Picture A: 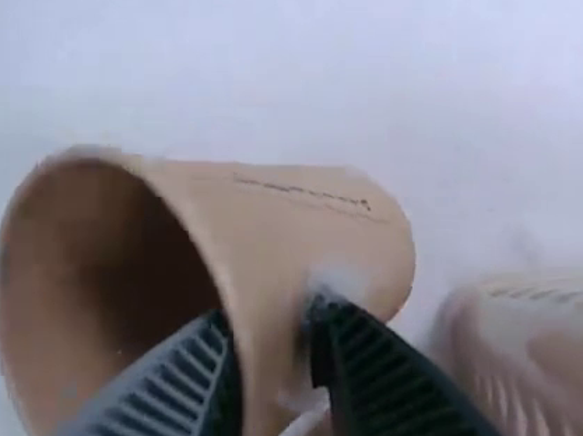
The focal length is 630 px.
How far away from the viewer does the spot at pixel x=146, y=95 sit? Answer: 20.6 cm
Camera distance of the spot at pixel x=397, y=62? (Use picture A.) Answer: 19.6 cm
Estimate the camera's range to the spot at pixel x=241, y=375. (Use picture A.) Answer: 11.2 cm
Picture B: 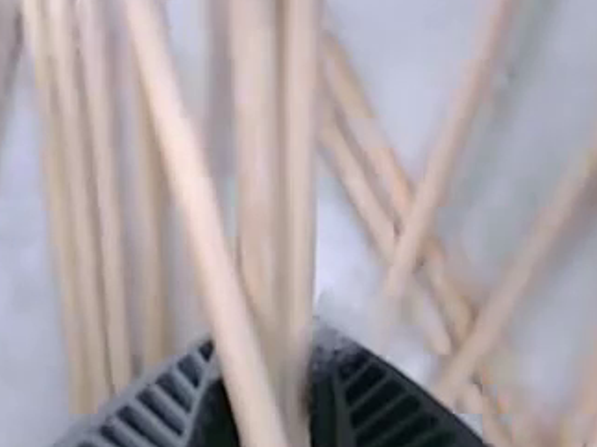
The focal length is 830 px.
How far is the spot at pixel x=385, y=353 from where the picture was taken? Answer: 19.5 cm
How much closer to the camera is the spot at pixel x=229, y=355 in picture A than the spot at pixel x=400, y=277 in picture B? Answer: 7.8 cm
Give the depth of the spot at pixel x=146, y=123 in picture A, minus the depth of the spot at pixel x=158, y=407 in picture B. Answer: 9.4 cm
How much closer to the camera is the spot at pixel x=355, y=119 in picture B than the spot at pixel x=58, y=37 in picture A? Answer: 3.2 cm
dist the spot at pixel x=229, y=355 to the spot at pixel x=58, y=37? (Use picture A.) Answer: 14.8 cm
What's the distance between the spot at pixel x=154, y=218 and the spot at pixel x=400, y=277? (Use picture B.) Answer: 5.9 cm
